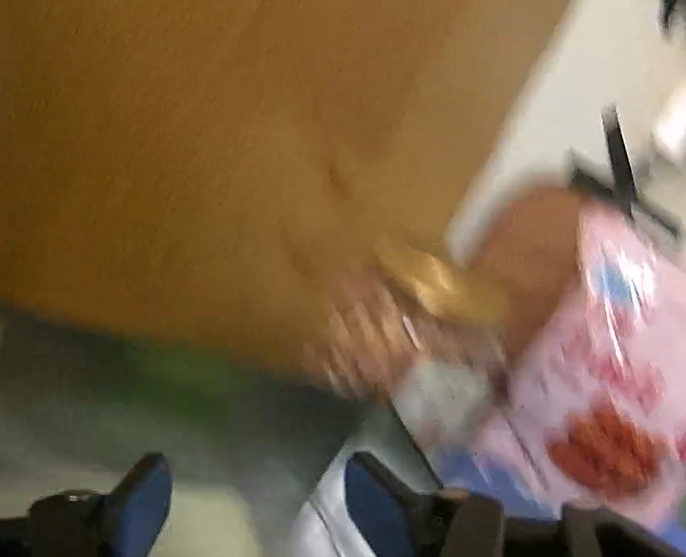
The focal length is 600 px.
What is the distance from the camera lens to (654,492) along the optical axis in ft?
1.451

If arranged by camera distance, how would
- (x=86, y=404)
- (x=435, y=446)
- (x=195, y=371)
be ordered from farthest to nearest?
(x=435, y=446)
(x=195, y=371)
(x=86, y=404)

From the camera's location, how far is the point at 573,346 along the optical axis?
0.434 m

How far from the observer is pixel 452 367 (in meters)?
0.326

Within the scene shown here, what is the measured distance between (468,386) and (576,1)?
0.862ft

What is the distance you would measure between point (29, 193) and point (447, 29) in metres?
0.244

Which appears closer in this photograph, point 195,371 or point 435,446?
point 195,371

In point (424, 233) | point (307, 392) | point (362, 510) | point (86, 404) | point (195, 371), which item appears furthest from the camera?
point (424, 233)

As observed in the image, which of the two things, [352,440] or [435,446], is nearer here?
[352,440]

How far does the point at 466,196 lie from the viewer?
0.397 m

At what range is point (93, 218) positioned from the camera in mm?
292

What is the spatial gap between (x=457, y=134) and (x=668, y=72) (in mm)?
223

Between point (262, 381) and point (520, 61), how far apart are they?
0.255 meters

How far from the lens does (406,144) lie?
351 millimetres

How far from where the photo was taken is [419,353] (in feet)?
1.032

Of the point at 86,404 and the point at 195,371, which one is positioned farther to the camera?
the point at 195,371

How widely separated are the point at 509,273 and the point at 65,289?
30.4 centimetres

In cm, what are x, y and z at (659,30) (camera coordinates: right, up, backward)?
(25.5, 19.8, -39.4)

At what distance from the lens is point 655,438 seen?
41.5 cm

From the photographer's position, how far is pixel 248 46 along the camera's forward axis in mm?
276

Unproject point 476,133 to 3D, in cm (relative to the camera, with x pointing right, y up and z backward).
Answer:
(8.7, 9.4, -37.0)

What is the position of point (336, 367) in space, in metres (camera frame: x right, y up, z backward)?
(-0.003, -0.052, -0.344)

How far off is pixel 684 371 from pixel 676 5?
28.8cm
